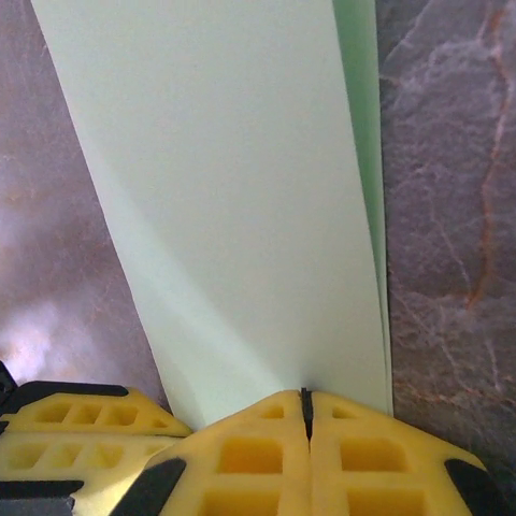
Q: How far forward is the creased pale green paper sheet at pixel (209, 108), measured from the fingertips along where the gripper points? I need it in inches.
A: Roughly 0.8 in
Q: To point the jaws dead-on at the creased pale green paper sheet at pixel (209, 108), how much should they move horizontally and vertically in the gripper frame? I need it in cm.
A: Left: 2.2 cm; up: 6.2 cm
